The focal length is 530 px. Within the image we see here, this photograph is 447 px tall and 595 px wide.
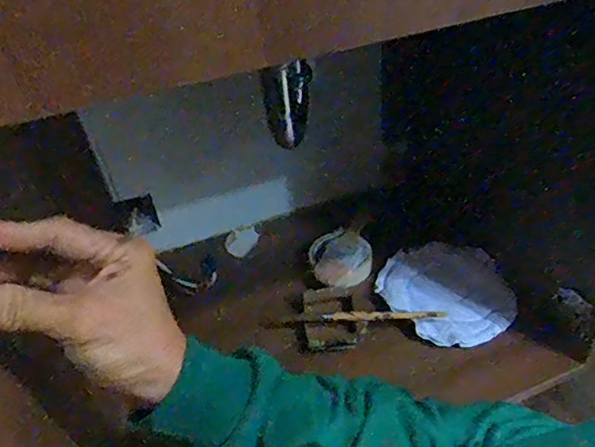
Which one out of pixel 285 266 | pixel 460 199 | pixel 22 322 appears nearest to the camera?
pixel 22 322

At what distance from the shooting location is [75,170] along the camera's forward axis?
68.3cm

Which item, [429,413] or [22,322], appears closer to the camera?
[22,322]

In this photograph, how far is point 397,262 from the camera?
72.2 centimetres

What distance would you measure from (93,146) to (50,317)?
1.495 feet

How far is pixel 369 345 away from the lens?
0.639m

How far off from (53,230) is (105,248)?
0.092 ft

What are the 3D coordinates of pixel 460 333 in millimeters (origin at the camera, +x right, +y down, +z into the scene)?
(196, 132, 626)

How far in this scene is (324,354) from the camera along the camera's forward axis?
25.29 inches

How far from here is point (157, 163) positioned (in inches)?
29.13

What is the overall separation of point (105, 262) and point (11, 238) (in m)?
0.048

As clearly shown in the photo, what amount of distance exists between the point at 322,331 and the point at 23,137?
42.1cm

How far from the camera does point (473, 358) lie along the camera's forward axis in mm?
623

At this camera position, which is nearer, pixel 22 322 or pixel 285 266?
pixel 22 322

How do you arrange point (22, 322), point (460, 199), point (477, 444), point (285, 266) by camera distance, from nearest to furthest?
1. point (22, 322)
2. point (477, 444)
3. point (460, 199)
4. point (285, 266)

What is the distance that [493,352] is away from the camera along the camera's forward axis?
0.619 m

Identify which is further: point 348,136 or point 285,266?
point 285,266

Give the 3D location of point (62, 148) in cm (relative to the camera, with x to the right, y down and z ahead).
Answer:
(-28.8, -9.2, 66.7)

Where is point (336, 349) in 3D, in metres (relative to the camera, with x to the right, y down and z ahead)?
(0.048, 0.153, 0.642)

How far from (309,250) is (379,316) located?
14.1cm

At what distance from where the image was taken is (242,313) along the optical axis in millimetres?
675

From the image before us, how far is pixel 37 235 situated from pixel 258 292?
0.417m

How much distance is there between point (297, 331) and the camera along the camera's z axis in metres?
0.656
